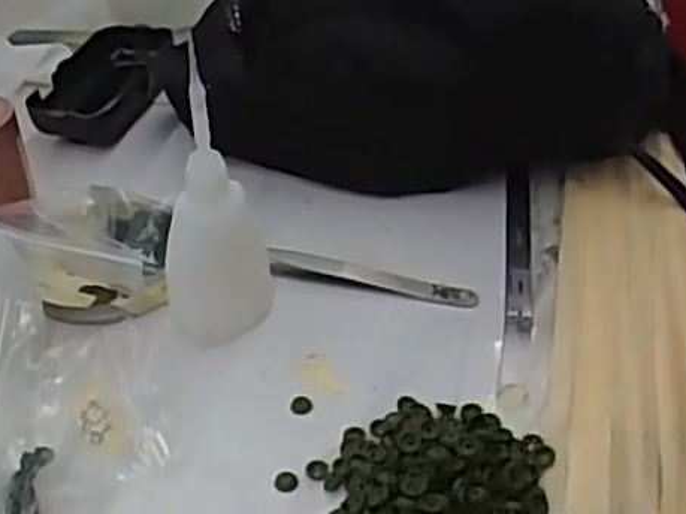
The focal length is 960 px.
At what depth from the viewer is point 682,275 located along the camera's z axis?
0.435 meters

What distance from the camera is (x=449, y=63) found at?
44.1 cm

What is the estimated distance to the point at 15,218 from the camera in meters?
0.396

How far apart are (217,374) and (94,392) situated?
4.8 centimetres

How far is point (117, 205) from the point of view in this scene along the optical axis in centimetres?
43.9

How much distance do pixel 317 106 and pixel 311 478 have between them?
0.190 metres

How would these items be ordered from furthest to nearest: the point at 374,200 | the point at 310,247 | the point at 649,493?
1. the point at 374,200
2. the point at 310,247
3. the point at 649,493

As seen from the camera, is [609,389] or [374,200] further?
[374,200]

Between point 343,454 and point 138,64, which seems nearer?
point 343,454

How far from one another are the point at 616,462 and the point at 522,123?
18.5 cm

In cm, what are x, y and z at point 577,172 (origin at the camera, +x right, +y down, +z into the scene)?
(11.6, -4.2, 47.9)

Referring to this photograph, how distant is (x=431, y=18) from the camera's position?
0.450 m

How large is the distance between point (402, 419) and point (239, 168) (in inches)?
7.71

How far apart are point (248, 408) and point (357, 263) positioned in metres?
0.095

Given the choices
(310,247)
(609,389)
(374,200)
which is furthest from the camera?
(374,200)

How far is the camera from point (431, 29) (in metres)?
0.447

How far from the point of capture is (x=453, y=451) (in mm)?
331

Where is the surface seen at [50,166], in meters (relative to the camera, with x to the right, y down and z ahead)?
(-0.167, -0.052, 0.540)

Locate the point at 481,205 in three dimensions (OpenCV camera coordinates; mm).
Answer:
(68, -25, 473)

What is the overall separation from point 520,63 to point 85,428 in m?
0.252

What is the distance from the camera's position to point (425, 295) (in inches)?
16.48

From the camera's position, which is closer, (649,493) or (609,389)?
(649,493)

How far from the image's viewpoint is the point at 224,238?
1.211 feet
